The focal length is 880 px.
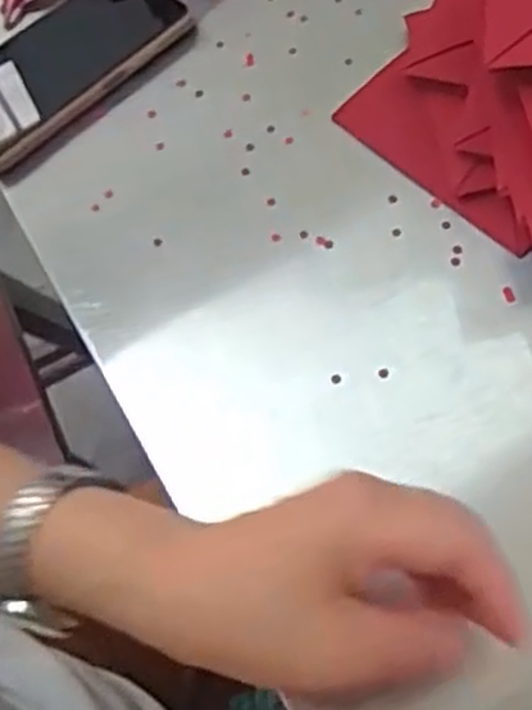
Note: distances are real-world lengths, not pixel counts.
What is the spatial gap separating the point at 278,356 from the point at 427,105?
17.1cm

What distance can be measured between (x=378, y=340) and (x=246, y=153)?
0.140 meters

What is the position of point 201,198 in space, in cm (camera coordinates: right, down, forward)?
(-3.6, -9.1, 49.2)

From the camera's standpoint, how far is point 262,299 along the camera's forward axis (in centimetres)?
47.2

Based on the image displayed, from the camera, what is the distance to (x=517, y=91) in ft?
1.384

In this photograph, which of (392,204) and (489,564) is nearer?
(489,564)

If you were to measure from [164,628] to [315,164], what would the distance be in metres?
0.274

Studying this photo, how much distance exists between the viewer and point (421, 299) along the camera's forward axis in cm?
45.6

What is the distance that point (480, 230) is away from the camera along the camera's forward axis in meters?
0.465

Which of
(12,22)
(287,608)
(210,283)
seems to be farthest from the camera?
(12,22)

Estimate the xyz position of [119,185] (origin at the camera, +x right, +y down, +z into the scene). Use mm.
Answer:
(-84, -99, 501)

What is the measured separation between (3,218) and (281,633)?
51.83 inches

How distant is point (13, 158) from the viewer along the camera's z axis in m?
0.508

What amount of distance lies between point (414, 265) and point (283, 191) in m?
0.087

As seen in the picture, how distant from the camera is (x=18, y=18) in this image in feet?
1.887

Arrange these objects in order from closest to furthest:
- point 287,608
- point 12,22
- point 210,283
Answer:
1. point 287,608
2. point 210,283
3. point 12,22

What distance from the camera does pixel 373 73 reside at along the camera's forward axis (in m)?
0.516

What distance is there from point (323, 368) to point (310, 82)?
187 millimetres

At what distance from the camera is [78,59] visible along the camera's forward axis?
63.5 centimetres

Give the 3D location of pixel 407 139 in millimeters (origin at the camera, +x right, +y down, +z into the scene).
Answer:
(81, -124, 485)

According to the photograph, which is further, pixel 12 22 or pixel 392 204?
pixel 12 22

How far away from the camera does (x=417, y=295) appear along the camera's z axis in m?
0.457
